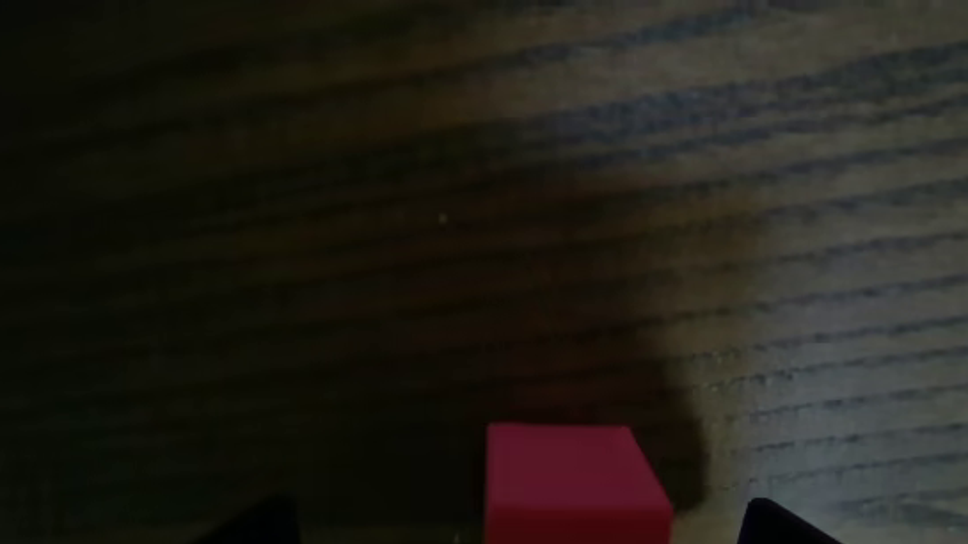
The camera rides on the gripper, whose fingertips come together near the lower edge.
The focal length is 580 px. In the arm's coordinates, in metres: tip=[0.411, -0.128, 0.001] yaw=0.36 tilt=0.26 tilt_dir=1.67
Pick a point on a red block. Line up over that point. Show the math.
Red block: at (578, 505)
Spot straight below the gripper: (514, 533)
Offset right in the image ≈ 0.008 m
Offset up in the image ≈ 0.015 m
Image right, in the arm's axes = (cos(yaw), sin(yaw)) = (cos(0.36), sin(0.36)) = (0.936, 0.352)
Image up, in the arm's axes = (-sin(yaw), cos(yaw)) = (-0.352, 0.936)
Move = offset right × image right + offset up × image up = 0.008 × (0.936, 0.352) + 0.015 × (-0.352, 0.936) = (0.002, 0.017) m
Goal = tip + move = (0.411, -0.128) + (0.002, 0.017) = (0.413, -0.111) m
Length of the move = √(0.002² + 0.017²) = 0.017 m
Lined up before moving (within 0.02 m)? 0.017 < 0.02, so yes
